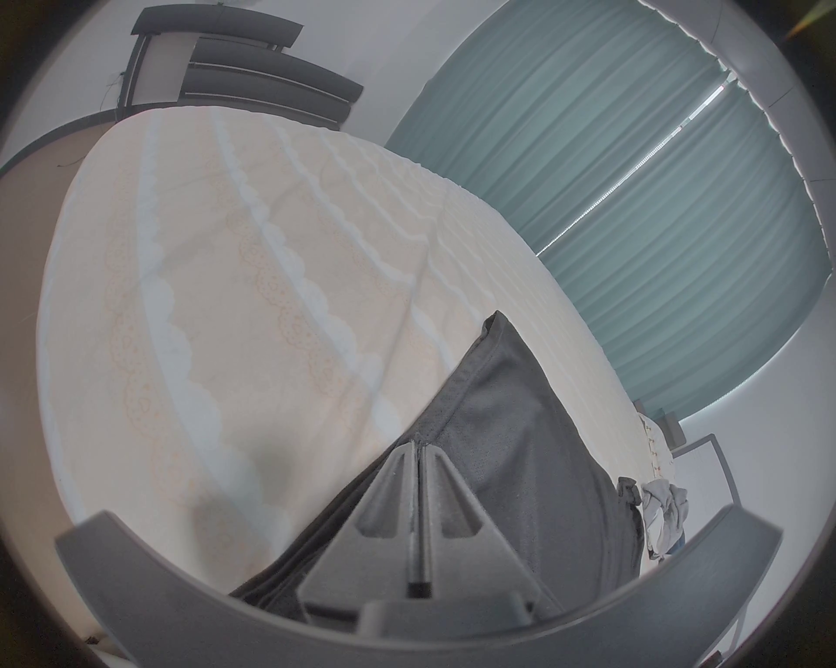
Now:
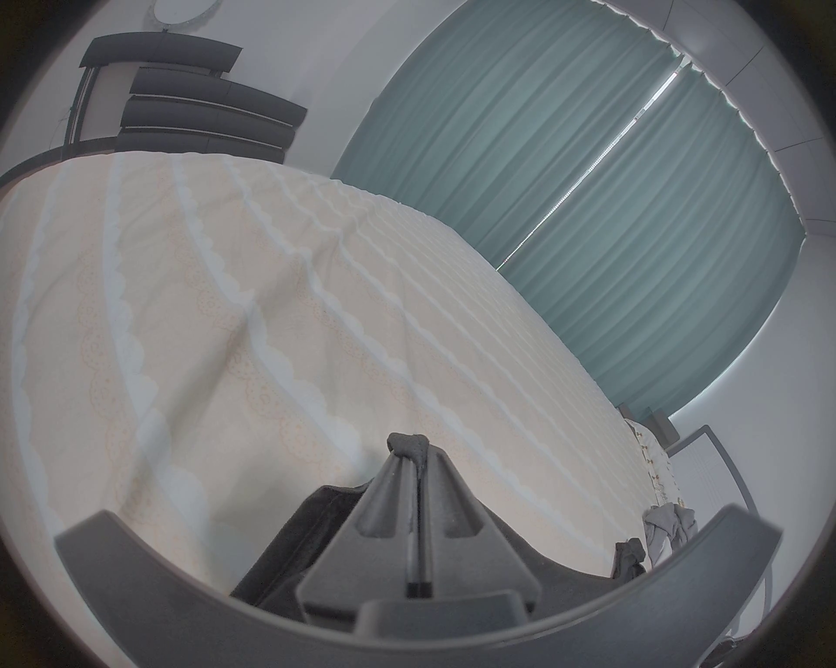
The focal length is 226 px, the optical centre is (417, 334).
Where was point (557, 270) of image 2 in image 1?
[591, 263]
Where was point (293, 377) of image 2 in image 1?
[449, 285]
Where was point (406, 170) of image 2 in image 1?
[456, 153]
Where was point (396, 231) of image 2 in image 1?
[465, 212]
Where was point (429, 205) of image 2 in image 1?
[475, 188]
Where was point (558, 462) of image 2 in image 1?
[577, 392]
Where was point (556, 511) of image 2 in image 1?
[575, 416]
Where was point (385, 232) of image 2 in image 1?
[460, 213]
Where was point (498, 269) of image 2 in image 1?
[538, 256]
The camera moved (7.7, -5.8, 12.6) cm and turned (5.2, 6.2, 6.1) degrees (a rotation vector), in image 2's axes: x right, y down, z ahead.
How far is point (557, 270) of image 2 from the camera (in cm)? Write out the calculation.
In image 1: (591, 263)
Lens distortion: too large to triangulate
Depth by eye ≈ 123.4 cm
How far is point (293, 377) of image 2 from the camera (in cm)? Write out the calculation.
In image 1: (449, 285)
Lens distortion: too large to triangulate
Depth by eye ≈ 12.1 cm
